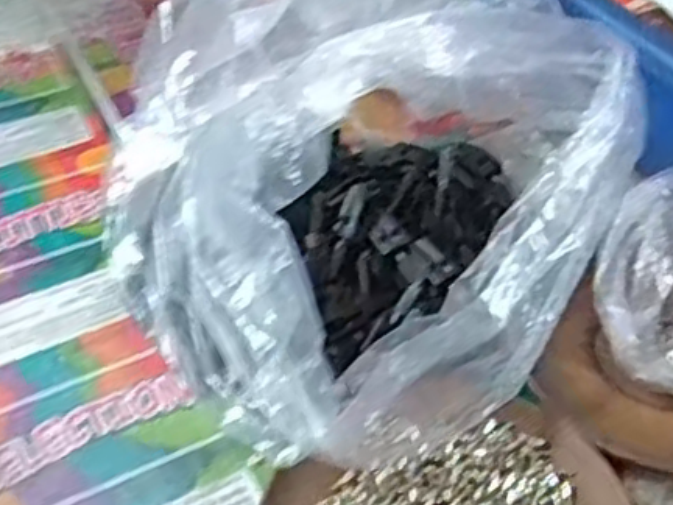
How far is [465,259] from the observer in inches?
14.72

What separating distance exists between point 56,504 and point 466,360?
0.145 m

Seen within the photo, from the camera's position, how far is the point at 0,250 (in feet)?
1.325

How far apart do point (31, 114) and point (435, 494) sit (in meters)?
0.278

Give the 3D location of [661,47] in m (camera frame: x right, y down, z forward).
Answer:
(0.128, -0.081, 0.362)

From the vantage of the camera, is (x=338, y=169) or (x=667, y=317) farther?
(x=338, y=169)

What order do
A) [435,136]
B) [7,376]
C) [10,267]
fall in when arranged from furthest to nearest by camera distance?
1. [435,136]
2. [10,267]
3. [7,376]

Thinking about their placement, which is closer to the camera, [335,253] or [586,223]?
[586,223]

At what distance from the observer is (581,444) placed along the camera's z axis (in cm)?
31.8

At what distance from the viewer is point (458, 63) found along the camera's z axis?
376 millimetres

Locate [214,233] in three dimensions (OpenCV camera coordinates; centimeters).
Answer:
(-4.3, -0.7, 33.1)

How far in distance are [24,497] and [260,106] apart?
0.162 m

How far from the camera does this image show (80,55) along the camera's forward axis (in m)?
0.507

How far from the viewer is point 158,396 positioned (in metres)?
0.353

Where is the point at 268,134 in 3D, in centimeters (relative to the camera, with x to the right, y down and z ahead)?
(-2.6, -4.6, 36.3)

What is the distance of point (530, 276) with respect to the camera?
0.347 m

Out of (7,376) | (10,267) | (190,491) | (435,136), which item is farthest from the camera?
(435,136)

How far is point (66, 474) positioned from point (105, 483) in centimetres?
1.5

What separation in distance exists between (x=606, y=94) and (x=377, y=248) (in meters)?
0.108

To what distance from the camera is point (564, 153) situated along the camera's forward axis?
360 millimetres

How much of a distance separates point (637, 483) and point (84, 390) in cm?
20.1

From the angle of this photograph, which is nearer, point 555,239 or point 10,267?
point 555,239

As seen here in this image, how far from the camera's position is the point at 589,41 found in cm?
35.8
